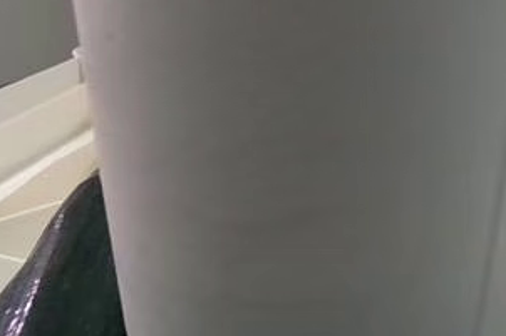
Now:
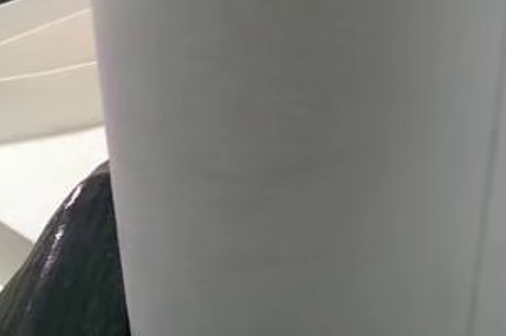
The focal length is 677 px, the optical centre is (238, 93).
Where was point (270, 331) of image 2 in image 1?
out of view
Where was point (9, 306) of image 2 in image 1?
on the gripper
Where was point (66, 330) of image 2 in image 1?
on the gripper
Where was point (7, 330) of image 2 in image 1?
on the gripper
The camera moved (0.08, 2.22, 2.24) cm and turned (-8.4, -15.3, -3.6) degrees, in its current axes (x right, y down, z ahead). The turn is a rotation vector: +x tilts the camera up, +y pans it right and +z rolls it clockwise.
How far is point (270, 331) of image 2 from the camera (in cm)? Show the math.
In image 1: out of view, so can't triangulate
Estimated depth: about 5.4 cm
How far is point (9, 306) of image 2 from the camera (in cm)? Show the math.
In image 1: it moves with the camera, so can't triangulate
Estimated depth: about 6.1 cm
